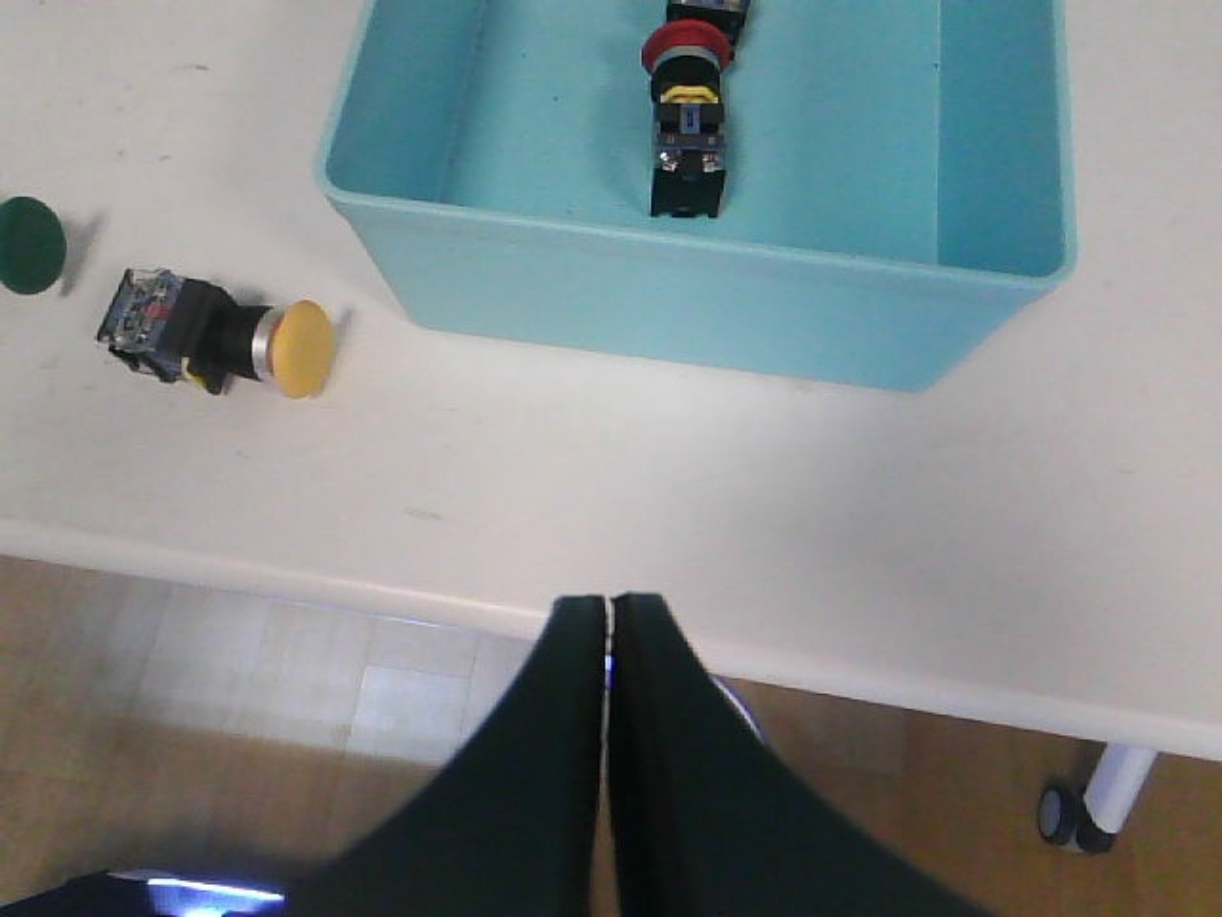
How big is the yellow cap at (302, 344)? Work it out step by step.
True size ≈ 3.6 cm
Edge pixels: (302, 300), (302, 396)
Size in pixels = 396 - 300 = 96 px
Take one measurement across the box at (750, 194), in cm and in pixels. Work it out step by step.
True size ≈ 22.9 cm
Edge pixels: (329, 194), (1070, 194)
Size in pixels = 1070 - 329 = 741 px
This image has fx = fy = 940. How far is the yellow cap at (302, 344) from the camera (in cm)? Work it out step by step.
Depth = focal length · true size / size in pixels = 940 · 3.6 / 96 = 35.2 cm
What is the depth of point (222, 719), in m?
1.060
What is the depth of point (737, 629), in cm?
34.7
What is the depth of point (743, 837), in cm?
6.6
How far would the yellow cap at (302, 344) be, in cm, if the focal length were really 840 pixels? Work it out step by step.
Depth = focal length · true size / size in pixels = 840 · 3.6 / 96 = 31.5 cm
